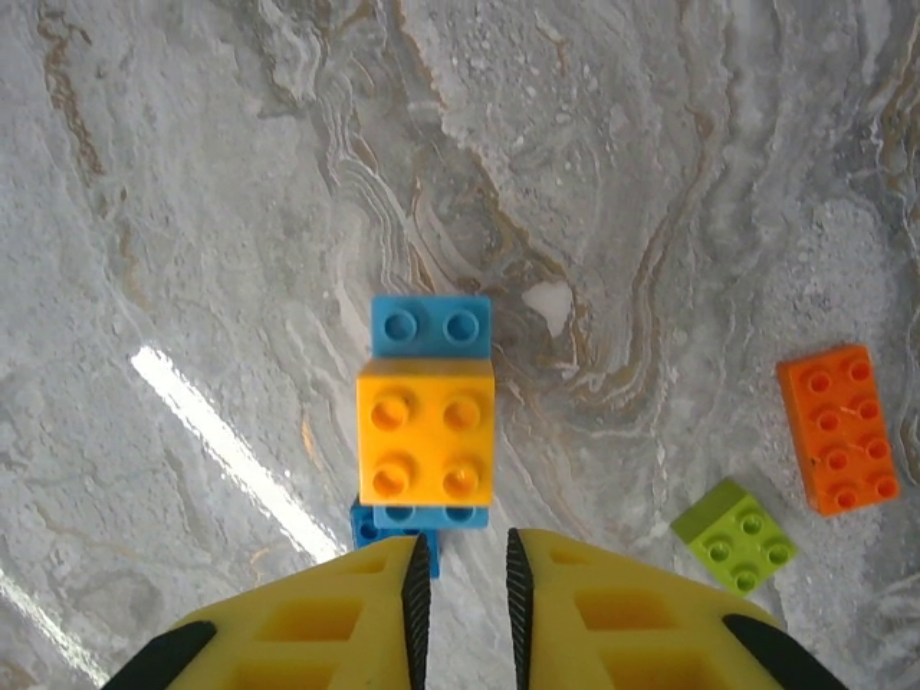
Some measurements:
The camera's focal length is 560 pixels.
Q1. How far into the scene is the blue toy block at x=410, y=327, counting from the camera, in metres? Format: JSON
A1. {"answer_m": 0.148}

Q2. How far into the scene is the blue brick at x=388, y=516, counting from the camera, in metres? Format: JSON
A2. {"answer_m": 0.148}

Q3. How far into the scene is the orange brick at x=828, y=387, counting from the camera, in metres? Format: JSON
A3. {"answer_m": 0.213}

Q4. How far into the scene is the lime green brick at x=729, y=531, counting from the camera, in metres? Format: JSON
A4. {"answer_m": 0.214}

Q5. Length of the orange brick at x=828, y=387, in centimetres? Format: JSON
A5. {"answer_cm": 6.2}

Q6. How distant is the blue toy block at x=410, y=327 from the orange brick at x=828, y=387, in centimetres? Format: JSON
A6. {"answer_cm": 16.9}

